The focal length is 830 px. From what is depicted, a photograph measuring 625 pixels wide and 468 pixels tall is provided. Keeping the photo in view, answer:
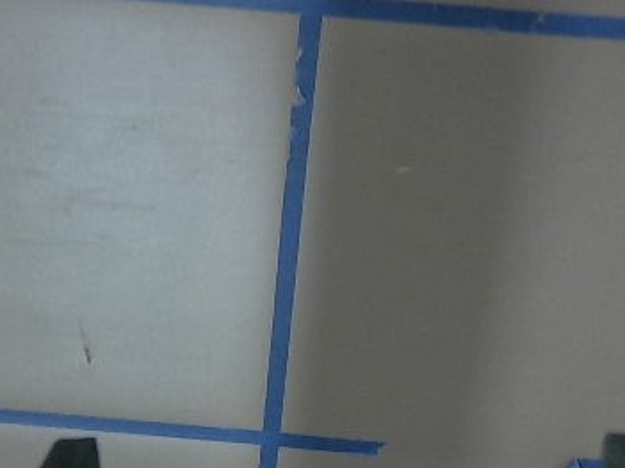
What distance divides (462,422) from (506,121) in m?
0.167

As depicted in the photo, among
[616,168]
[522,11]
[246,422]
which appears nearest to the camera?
[522,11]

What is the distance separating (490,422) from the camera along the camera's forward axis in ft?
1.482

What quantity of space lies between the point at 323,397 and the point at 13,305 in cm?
16.9

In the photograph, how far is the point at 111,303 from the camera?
42.3 centimetres

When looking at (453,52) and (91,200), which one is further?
(91,200)

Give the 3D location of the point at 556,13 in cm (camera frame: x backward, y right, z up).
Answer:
(-37.1, 10.7, 9.7)

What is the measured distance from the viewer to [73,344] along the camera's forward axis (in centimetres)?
43.3

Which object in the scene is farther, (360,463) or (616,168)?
(360,463)

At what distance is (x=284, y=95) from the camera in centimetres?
38.5

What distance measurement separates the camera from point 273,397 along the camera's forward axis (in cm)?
44.7

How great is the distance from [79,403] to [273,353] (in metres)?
0.111

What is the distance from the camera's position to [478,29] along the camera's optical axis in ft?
1.227

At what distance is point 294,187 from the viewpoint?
40.2 centimetres

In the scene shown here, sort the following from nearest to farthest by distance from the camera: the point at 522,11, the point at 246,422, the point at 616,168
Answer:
the point at 522,11 → the point at 616,168 → the point at 246,422

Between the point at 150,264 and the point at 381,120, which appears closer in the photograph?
the point at 381,120

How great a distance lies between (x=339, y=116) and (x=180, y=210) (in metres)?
0.089

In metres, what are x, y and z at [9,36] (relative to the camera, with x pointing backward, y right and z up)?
(-0.374, -0.137, 0.089)

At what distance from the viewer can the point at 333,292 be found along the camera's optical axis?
1.387 feet

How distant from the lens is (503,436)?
455 mm

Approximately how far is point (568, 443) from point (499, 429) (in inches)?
1.55

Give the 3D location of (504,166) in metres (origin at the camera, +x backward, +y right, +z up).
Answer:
(-0.398, 0.091, 0.032)

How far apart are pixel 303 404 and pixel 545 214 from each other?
0.161m
